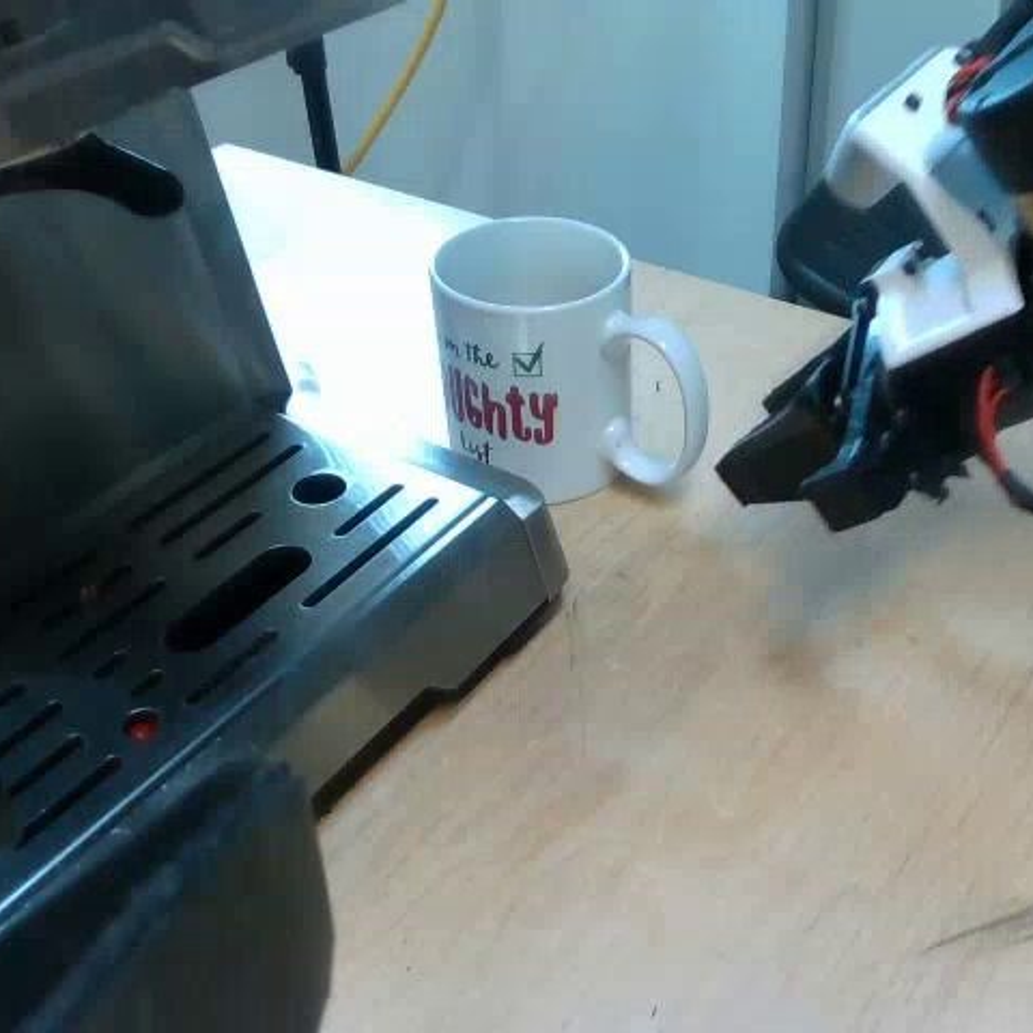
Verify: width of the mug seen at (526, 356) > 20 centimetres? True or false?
False
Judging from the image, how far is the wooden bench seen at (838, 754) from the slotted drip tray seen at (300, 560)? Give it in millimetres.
193
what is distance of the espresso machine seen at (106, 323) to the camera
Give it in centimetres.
43.2
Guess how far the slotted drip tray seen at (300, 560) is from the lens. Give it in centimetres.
43.9
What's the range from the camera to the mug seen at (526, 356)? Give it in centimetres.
50.4
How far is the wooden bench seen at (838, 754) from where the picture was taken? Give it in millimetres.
443
